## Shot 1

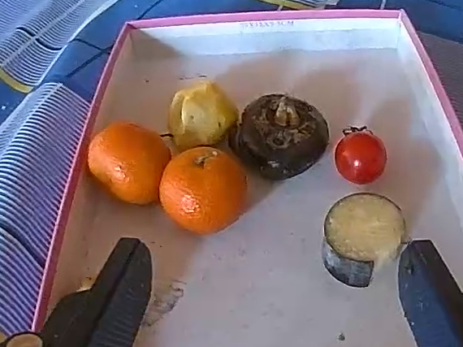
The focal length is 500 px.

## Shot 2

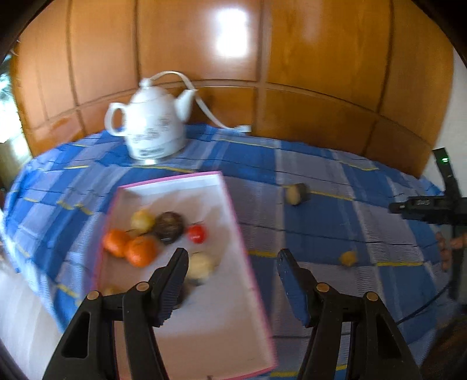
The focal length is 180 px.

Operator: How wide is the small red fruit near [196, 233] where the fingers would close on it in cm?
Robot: ~2.7 cm
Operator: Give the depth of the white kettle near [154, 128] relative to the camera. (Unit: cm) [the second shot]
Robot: ~33.8 cm
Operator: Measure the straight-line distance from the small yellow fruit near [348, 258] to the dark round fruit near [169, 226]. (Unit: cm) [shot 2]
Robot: ~25.6 cm
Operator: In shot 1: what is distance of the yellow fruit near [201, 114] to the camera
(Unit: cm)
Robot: ~25.2 cm
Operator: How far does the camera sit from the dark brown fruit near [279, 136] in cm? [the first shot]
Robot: ~24.6 cm
